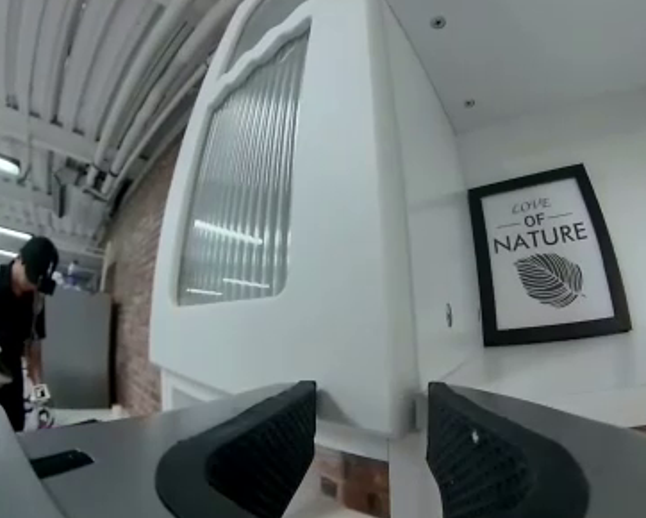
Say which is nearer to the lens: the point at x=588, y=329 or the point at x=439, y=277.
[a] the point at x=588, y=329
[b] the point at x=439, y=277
b
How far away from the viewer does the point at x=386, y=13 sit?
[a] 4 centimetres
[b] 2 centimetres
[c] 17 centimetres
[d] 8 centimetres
c
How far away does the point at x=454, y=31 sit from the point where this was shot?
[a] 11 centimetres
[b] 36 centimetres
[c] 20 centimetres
c
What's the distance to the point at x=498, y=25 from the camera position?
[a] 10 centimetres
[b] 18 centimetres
b
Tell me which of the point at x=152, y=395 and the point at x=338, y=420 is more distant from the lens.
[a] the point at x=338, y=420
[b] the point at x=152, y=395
b
